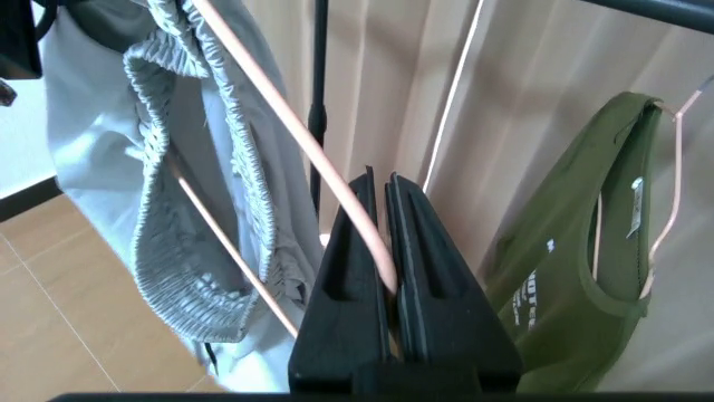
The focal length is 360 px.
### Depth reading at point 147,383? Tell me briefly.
The camera is 103.3 cm from point 147,383.

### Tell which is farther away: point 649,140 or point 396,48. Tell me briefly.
Probably point 396,48.

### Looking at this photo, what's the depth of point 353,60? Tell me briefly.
The camera is 77.3 cm from point 353,60.

